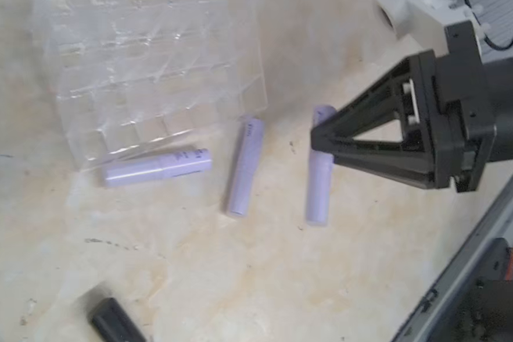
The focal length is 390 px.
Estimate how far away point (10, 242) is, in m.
0.233
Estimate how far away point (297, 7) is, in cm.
40.5
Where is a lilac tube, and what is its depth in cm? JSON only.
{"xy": [253, 129], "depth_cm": 32.7}
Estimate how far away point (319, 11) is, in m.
0.421
